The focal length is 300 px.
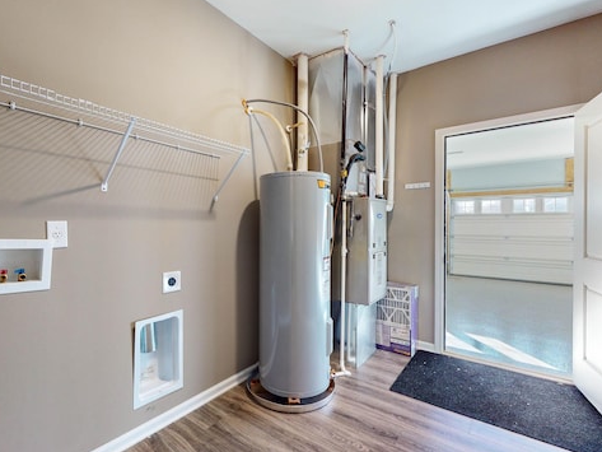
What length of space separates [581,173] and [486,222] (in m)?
5.31

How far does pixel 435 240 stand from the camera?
2.94 meters

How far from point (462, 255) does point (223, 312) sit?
6.87m

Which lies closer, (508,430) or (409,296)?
(508,430)

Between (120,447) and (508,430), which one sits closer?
(120,447)

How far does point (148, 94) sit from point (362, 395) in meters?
2.39

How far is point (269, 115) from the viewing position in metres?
2.20

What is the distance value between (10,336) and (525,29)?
3.79m

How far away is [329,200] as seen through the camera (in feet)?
6.92

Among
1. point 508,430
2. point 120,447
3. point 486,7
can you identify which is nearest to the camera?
point 120,447

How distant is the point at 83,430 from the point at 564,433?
261 cm

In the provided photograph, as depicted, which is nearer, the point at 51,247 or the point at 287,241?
the point at 51,247

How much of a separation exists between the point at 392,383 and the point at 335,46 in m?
2.76

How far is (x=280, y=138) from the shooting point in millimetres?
2697

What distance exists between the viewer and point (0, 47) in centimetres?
110

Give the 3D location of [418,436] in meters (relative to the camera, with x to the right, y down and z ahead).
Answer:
(0.65, 1.19, 1.80)

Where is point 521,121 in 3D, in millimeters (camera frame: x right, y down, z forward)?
(1749, -843, 2633)

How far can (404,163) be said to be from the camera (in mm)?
3102

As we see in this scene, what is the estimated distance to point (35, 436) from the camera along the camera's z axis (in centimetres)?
121

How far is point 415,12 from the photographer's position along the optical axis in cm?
223

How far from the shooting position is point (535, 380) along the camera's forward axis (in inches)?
99.1

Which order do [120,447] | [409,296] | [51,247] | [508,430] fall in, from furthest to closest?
1. [409,296]
2. [508,430]
3. [120,447]
4. [51,247]

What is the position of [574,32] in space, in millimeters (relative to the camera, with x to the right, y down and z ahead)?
(1996, -1432, 2453)
